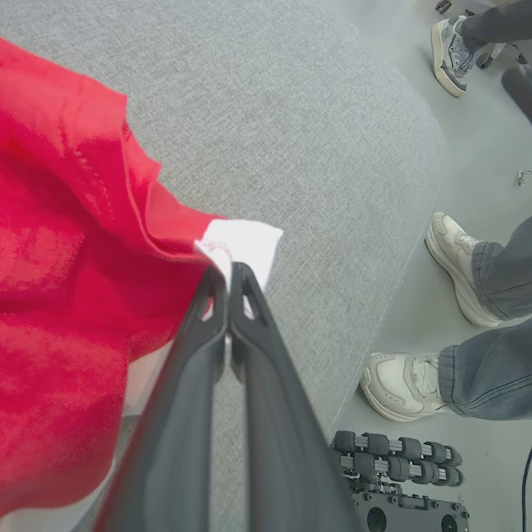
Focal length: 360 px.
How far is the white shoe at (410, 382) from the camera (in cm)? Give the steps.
Physical size ≈ 12.3 cm
Endpoints: (364, 393), (438, 377)
Size in pixels = √((438 - 364)² + (393 - 377)²) = 76 px
Depth = focal length × physical size / size in pixels = 360 × 12.3 / 76 = 58.3 cm
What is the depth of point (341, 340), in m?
0.207
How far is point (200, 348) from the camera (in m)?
0.076
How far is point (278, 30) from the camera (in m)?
0.288
